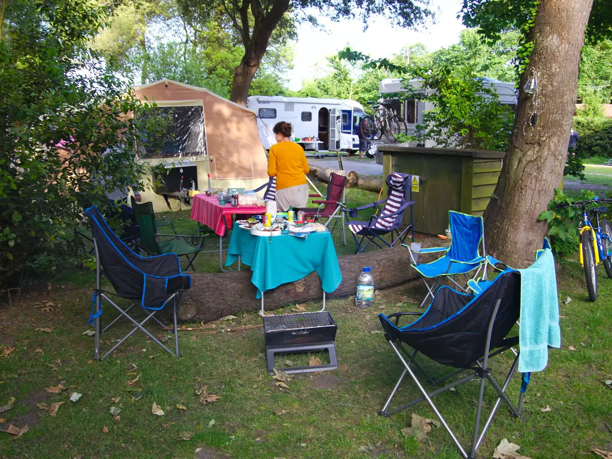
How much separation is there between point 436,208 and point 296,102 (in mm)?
13523

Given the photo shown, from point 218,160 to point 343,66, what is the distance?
2566 cm

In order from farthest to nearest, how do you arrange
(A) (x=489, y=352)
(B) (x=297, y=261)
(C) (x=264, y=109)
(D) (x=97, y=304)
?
(C) (x=264, y=109) → (B) (x=297, y=261) → (D) (x=97, y=304) → (A) (x=489, y=352)

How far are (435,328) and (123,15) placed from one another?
27082mm

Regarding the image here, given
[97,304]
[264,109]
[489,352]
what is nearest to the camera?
[489,352]

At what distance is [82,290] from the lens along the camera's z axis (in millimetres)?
4970

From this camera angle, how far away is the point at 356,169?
1485 cm

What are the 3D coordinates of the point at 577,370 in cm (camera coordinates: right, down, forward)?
(175, 91, 347)

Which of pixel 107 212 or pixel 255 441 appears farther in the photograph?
pixel 107 212

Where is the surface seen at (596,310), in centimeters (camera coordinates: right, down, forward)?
(240, 67, 445)

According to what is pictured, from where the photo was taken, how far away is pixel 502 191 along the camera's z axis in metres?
4.90

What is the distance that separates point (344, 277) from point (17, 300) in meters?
2.81

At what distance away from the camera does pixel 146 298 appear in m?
3.53

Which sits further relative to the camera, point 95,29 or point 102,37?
point 102,37

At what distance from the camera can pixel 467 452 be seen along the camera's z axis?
265 centimetres

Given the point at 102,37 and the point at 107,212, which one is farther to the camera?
the point at 102,37

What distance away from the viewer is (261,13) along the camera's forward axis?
12343 mm

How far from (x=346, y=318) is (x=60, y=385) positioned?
85.1 inches

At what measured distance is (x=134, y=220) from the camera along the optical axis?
5.52 meters

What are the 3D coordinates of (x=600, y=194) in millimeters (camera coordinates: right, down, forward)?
(5033, -601, 9208)

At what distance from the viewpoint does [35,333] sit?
13.0 feet

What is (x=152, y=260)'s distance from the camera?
4.22m

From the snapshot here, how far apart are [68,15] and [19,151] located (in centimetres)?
192
